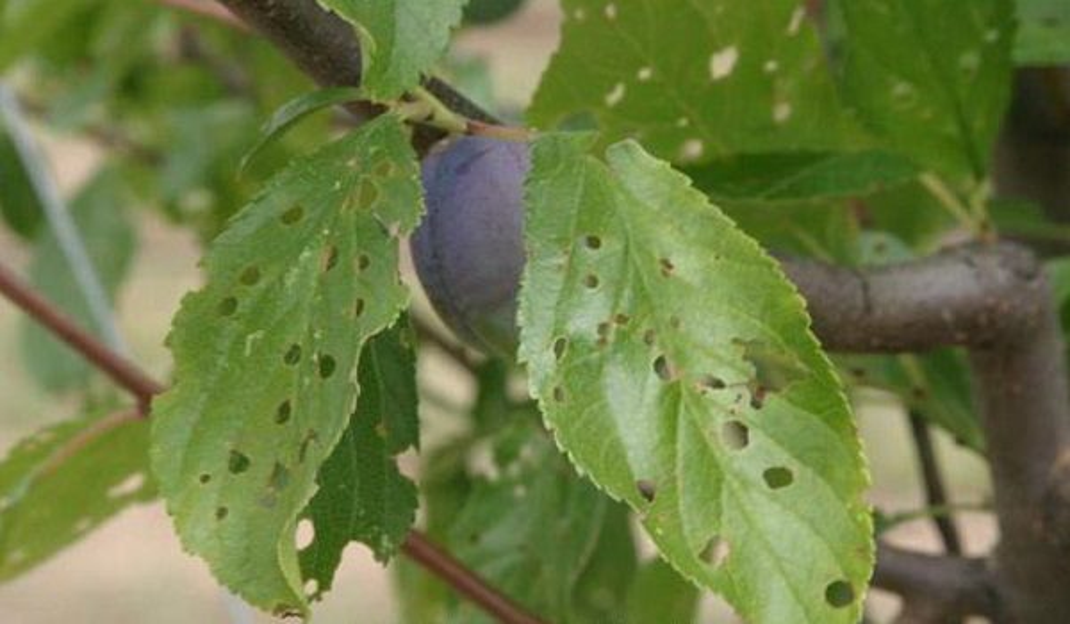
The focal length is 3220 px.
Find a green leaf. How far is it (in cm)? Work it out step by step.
Pixel: (280, 353)
Endpoints: (209, 564), (370, 122)
Size in pixels = √((370 − 209)² + (564 − 122)²) = 470 px
Real size ≈ 8.2 cm
Distance from the camera = focal length × real size ÷ size in pixels = 3220 × 8.2 ÷ 470 = 56.2 cm
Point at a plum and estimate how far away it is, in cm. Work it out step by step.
Pixel: (475, 238)
Endpoints: (473, 138), (477, 348)
Size in pixels = √((477 − 473)² + (348 − 138)²) = 210 px
Real size ≈ 3.9 cm
Distance from the camera = focal length × real size ÷ size in pixels = 3220 × 3.9 ÷ 210 = 59.8 cm
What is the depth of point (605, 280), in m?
0.555
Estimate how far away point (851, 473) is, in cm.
55.0
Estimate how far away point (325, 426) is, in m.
0.546
